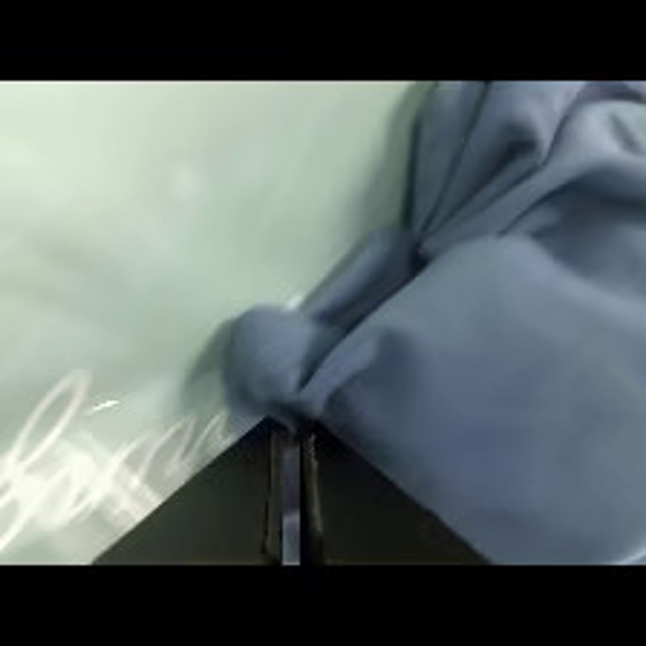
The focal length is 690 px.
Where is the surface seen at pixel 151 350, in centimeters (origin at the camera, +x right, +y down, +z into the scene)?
(-3.4, 0.4, 15.8)

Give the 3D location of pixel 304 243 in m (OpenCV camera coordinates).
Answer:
(0.001, -0.024, 0.181)

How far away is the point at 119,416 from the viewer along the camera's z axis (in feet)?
0.521

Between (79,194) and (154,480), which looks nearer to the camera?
(79,194)

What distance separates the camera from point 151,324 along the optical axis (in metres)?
0.154

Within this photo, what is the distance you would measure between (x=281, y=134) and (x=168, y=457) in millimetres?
84

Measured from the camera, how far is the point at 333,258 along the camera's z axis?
0.631 ft

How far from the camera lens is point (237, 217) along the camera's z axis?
0.160 m

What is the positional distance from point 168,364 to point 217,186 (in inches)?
1.71

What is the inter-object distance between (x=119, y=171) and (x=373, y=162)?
0.081m

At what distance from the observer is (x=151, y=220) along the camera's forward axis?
0.467ft

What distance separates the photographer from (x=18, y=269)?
0.123 meters

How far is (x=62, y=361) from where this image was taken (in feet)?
0.462

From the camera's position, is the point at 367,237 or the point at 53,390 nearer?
the point at 53,390

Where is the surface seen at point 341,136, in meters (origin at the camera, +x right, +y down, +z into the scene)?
(0.010, -0.050, 0.175)

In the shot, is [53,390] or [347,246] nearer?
[53,390]

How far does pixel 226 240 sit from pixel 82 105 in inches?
1.95

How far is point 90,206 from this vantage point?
0.428 ft

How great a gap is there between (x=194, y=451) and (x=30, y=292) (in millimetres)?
70

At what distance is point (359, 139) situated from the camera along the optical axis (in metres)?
0.181
